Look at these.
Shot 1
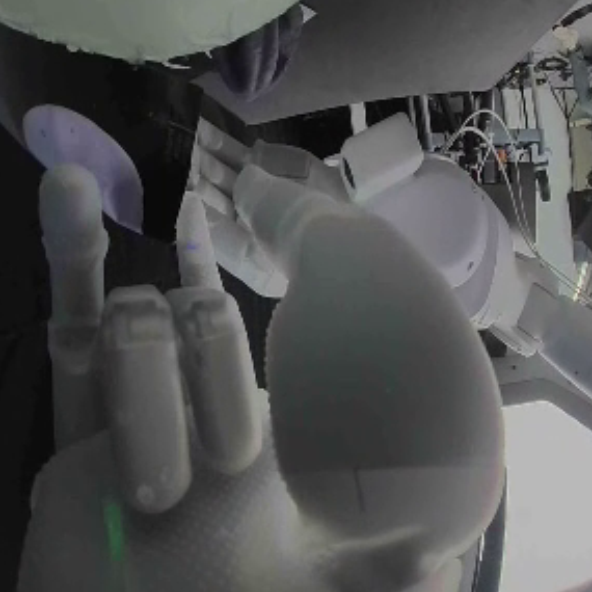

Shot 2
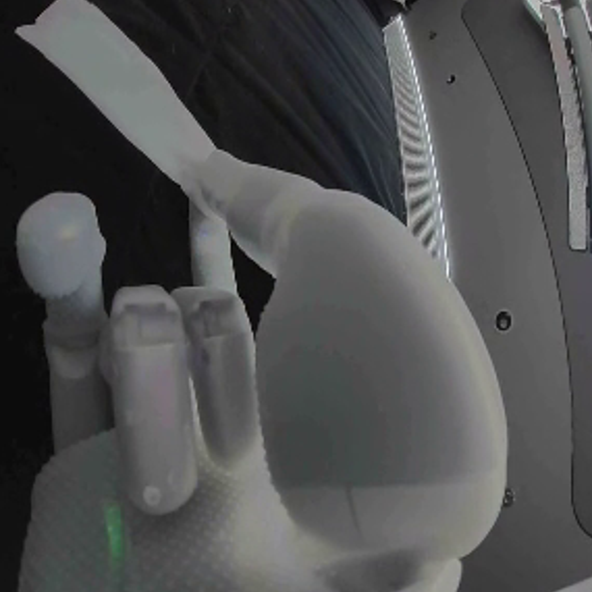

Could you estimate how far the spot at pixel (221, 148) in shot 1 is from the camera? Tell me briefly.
Approximately 7.9 inches.
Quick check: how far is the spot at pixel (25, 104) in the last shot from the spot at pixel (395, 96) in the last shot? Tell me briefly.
I'd say 89.0 inches.
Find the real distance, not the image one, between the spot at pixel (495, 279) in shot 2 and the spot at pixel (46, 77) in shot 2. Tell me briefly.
Roughly 66.3 inches.
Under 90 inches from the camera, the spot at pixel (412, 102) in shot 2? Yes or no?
Yes
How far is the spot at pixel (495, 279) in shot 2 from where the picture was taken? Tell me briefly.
The camera is 45.3 inches from the spot at pixel (495, 279) in shot 2.
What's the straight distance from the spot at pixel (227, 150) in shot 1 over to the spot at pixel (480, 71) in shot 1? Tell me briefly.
They're about 20.6 inches apart.
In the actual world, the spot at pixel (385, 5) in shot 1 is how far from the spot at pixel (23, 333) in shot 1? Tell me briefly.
It's about 28.9 inches.
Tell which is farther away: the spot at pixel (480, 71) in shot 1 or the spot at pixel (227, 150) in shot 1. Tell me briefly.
It would be the spot at pixel (480, 71) in shot 1.
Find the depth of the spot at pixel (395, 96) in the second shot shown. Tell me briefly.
The spot at pixel (395, 96) in the second shot shown sits about 74.7 inches away.
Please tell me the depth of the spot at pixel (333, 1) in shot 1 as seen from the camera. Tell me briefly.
10.7 inches, roughly.
